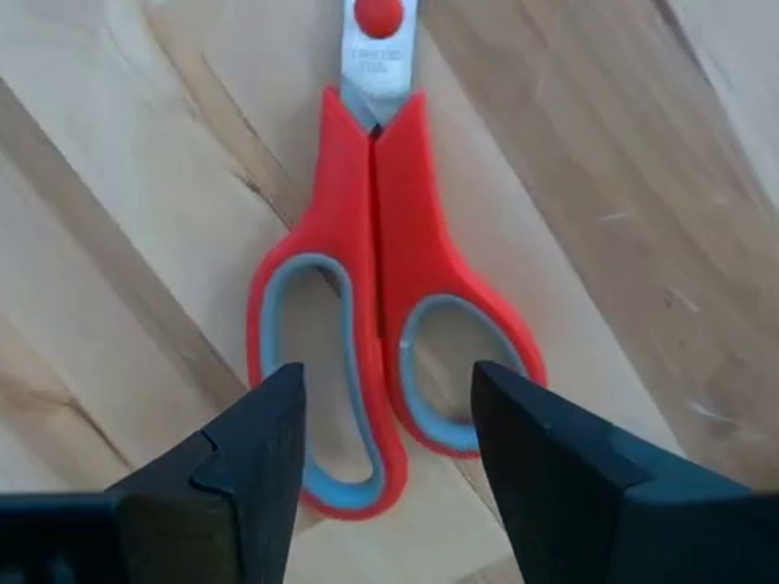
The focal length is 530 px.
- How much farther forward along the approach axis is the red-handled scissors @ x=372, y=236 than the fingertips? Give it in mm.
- 26 millimetres
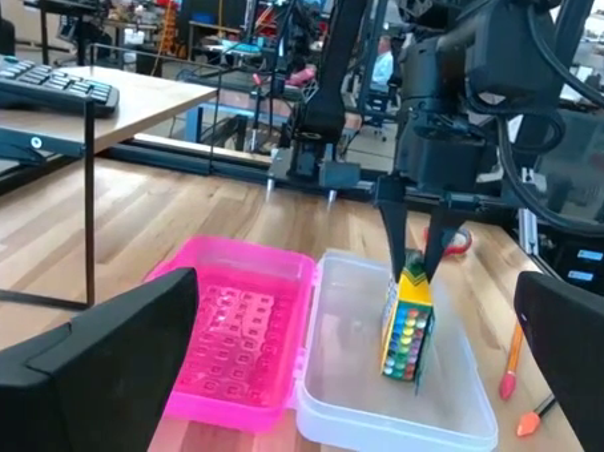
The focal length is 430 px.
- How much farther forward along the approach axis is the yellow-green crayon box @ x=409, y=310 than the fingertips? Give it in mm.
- 187 millimetres
